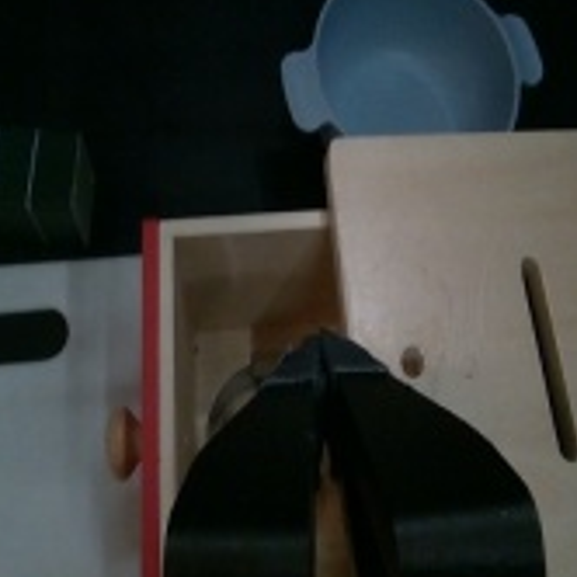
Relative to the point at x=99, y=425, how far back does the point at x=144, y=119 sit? approx. 2.6 in
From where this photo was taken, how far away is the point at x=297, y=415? approx. 3.9 in
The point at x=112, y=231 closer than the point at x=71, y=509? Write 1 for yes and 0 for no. 0
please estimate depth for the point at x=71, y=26 approx. 14.8 in
